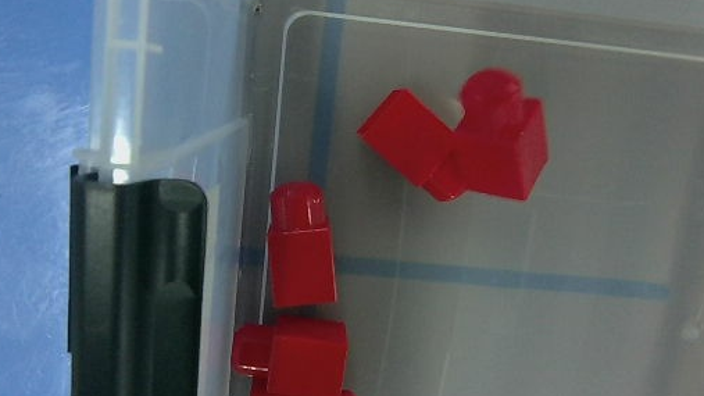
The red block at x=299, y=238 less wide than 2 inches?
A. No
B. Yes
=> B.
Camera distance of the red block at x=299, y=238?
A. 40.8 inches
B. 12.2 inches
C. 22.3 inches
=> B.
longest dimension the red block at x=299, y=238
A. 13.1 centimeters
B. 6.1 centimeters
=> B.
